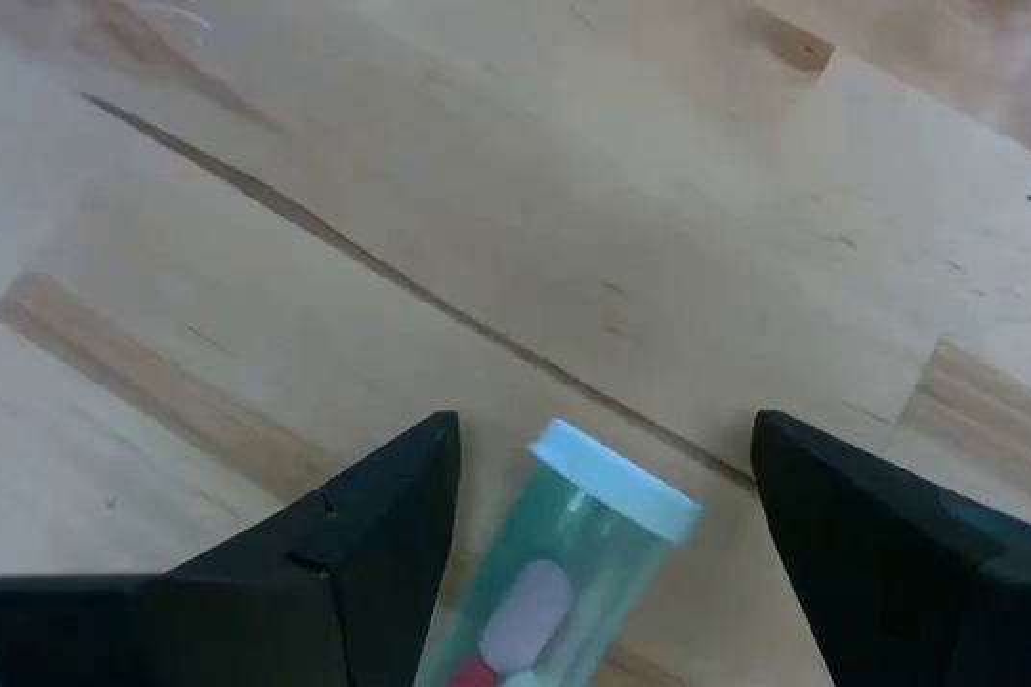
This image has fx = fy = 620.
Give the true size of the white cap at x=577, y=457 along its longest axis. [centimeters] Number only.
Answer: 3.2
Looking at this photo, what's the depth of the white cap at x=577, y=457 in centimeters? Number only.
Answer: 11.4
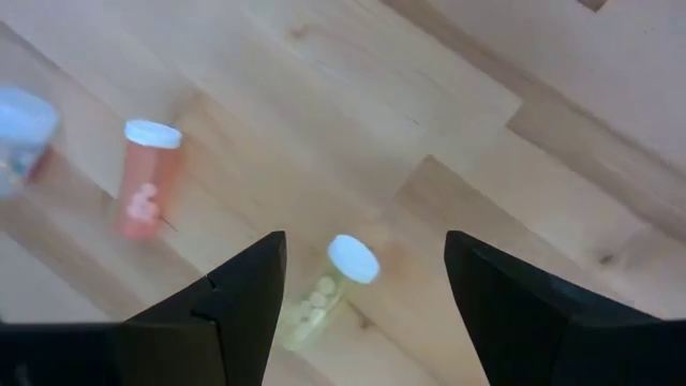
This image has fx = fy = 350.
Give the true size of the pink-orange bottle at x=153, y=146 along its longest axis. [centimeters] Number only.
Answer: 6.8
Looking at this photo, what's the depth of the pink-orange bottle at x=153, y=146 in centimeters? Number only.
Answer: 18.0
